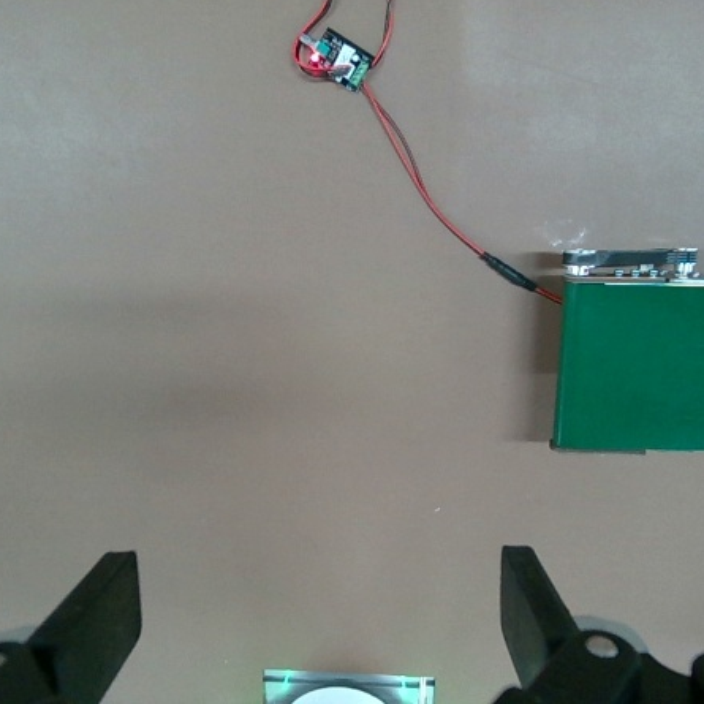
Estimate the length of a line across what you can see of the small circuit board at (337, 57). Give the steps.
Actual size ≈ 4.9 cm
Opposite edges: (317, 44), (364, 75)
Apparent size = √((364 - 317)² + (75 - 44)²) = 56 px
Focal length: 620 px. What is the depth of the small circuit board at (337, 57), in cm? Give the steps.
Depth = focal length × actual size / apparent size = 620 × 4.9 / 56 = 54.2 cm
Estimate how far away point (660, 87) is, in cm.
53.6
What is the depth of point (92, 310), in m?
0.608
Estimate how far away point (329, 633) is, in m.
0.680
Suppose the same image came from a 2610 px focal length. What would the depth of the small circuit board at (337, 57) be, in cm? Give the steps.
Depth = focal length × actual size / apparent size = 2610 × 4.9 / 56 = 228.4 cm
